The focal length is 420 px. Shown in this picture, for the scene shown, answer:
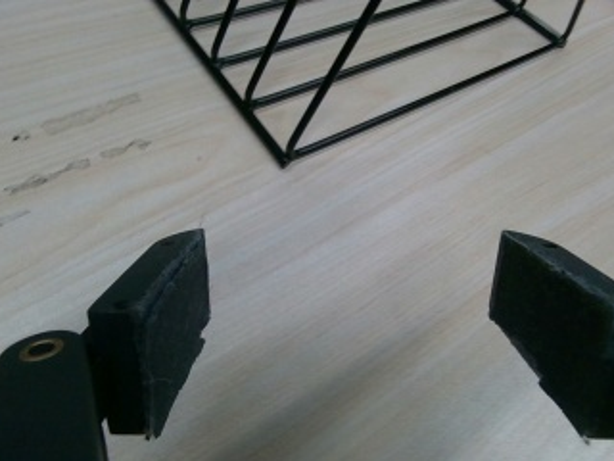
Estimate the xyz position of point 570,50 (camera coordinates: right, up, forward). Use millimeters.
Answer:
(155, 105, 239)

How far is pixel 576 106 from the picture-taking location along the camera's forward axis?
211mm

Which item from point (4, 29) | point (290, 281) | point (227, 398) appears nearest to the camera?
point (227, 398)

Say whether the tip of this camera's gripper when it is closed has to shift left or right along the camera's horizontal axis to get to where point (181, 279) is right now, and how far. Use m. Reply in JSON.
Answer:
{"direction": "left", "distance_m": 0.036}

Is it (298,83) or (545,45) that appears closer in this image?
(298,83)

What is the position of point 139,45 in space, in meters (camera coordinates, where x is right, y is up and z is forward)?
(-0.079, 0.087, 0.195)

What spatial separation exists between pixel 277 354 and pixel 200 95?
0.118 m

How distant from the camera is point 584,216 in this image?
17.2 cm

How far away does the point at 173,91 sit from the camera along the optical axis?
182 millimetres

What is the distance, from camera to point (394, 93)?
0.657ft

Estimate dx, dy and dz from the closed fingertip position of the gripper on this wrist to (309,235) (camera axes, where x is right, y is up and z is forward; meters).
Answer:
(-0.011, 0.005, 0.040)

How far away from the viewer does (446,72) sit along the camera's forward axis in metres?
0.213

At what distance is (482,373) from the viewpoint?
133 mm

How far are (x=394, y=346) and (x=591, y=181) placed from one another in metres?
0.127

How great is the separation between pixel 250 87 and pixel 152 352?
5.45 inches

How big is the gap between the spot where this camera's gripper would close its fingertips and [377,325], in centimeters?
3.7

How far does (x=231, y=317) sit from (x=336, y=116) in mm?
103

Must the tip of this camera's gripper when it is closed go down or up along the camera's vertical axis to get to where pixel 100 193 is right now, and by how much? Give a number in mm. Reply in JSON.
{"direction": "up", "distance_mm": 20}

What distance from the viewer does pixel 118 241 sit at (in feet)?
0.468

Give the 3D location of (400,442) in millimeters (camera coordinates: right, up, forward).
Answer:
(27, -62, 120)

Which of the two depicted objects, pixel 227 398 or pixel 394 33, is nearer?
pixel 227 398

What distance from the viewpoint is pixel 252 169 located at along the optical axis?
165 mm

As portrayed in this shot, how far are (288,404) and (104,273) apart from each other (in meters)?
0.073

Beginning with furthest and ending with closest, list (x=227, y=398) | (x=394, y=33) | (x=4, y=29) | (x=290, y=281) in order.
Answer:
1. (x=394, y=33)
2. (x=4, y=29)
3. (x=290, y=281)
4. (x=227, y=398)

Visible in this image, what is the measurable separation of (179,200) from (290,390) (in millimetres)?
78

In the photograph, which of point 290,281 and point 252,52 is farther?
point 252,52

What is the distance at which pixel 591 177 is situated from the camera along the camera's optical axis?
0.607 ft
